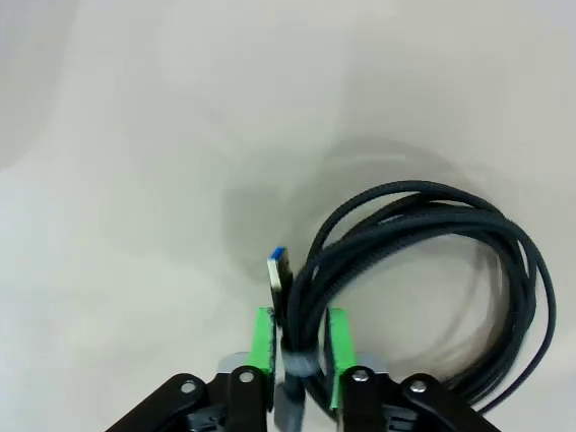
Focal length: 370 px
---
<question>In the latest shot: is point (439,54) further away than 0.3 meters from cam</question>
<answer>no</answer>
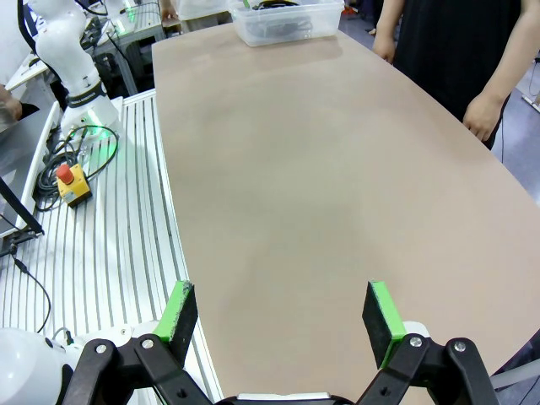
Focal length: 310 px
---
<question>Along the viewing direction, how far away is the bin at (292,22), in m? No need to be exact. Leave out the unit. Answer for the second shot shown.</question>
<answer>0.74</answer>
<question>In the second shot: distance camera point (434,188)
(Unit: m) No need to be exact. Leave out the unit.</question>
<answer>0.44</answer>
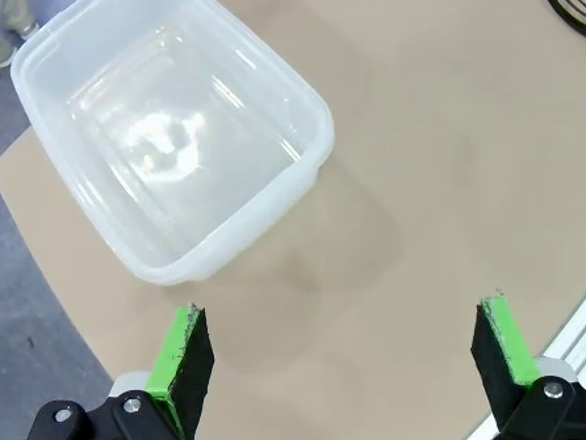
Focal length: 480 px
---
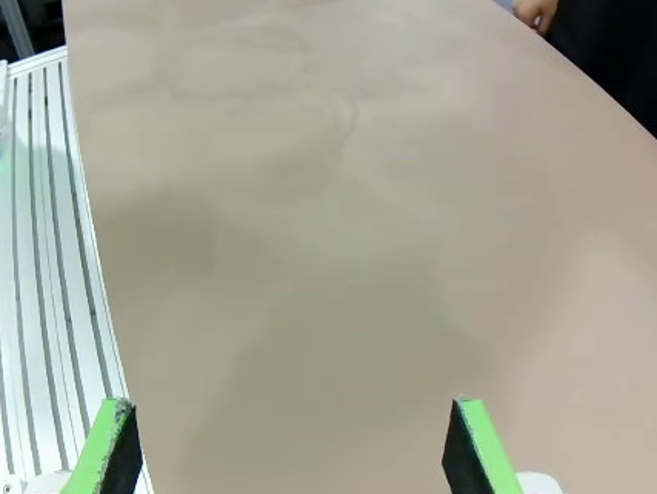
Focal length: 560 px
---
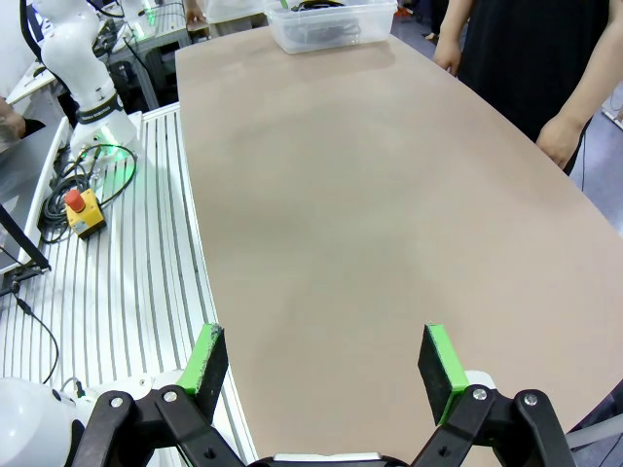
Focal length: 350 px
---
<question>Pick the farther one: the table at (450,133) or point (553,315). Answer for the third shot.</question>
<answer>table at (450,133)</answer>
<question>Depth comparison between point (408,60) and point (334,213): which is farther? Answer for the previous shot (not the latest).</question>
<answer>point (408,60)</answer>
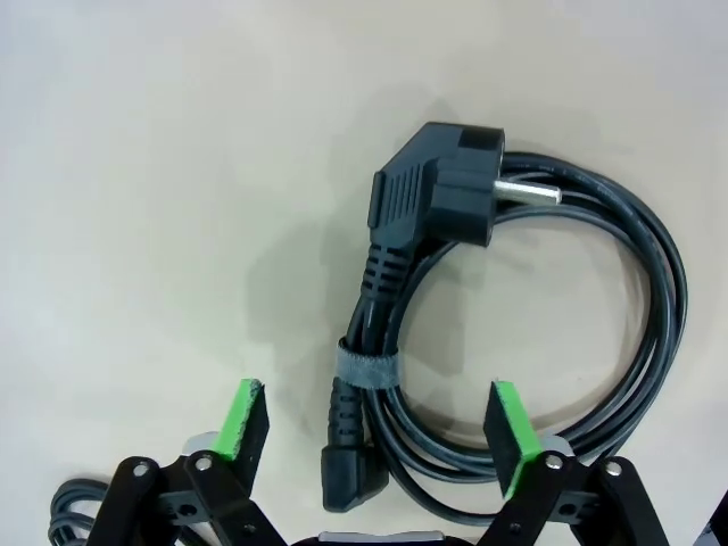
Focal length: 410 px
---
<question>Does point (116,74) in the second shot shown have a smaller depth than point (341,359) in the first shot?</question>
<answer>no</answer>
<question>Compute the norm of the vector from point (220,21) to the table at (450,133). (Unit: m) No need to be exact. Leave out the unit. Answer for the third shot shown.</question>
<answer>0.27</answer>
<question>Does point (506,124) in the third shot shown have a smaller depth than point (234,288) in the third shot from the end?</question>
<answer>no</answer>
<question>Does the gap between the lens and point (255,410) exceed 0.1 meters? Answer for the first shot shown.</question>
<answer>no</answer>
